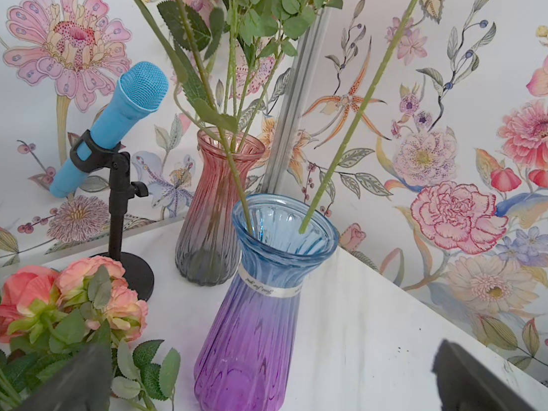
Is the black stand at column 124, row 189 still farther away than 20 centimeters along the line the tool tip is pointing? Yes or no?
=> Yes
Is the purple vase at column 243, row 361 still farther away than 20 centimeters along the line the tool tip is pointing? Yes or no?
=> No
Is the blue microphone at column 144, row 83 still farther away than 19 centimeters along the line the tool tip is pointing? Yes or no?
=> Yes
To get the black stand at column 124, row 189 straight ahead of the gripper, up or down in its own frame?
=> Down
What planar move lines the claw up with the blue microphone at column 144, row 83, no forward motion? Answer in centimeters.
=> Left by 14 centimeters, up by 1 centimeter
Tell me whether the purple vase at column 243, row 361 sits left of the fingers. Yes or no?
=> Yes
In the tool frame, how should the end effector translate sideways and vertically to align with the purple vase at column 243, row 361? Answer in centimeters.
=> Left by 3 centimeters, down by 21 centimeters
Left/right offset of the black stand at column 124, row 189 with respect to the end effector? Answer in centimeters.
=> Left by 19 centimeters
